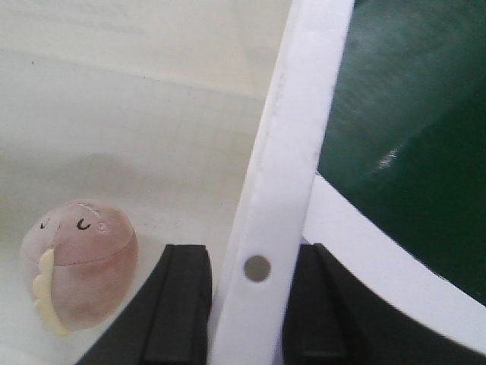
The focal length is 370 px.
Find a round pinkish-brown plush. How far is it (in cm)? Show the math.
Position in the image: (80, 262)
Edge pixels: (58, 207), (105, 317)
Size in the image = √((105 − 58)² + (317 − 207)²) = 120 px
Actual size ≈ 8.4 cm
Distance = focal length × actual size ÷ size in the image = 370 × 8.4 ÷ 120 = 25.9 cm
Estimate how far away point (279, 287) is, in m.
0.080
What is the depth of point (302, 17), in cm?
9.9
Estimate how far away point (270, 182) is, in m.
0.087
